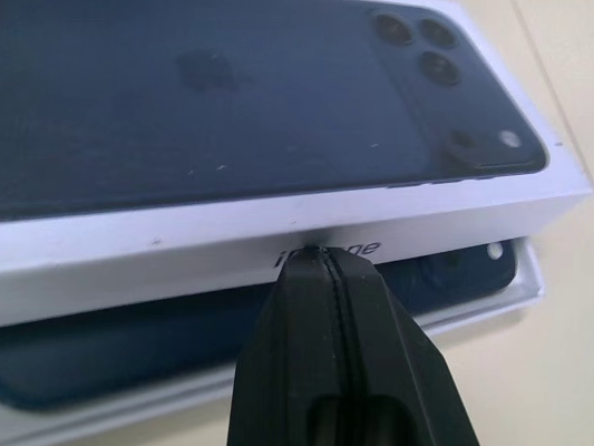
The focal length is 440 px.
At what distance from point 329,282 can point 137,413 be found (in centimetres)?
5.8

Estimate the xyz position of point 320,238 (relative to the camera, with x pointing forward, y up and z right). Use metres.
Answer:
(0.093, -0.003, 0.005)

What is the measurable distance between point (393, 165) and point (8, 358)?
99mm

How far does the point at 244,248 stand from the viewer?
85mm

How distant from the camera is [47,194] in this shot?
0.078 meters

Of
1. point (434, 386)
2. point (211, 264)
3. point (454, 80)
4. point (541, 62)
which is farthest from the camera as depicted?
point (541, 62)

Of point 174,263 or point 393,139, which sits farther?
point 393,139

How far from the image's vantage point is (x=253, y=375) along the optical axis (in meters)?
0.063

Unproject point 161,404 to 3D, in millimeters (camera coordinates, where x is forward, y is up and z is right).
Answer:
(99, -42, -31)

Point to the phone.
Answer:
(99, 349)

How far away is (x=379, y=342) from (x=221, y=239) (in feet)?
0.113

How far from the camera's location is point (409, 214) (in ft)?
0.334

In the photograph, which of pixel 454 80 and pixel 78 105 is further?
pixel 454 80

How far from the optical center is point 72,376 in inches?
3.68

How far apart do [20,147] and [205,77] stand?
41mm

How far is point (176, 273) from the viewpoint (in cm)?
8.4

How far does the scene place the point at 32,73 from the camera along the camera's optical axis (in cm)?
8.2

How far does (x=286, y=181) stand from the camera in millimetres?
95
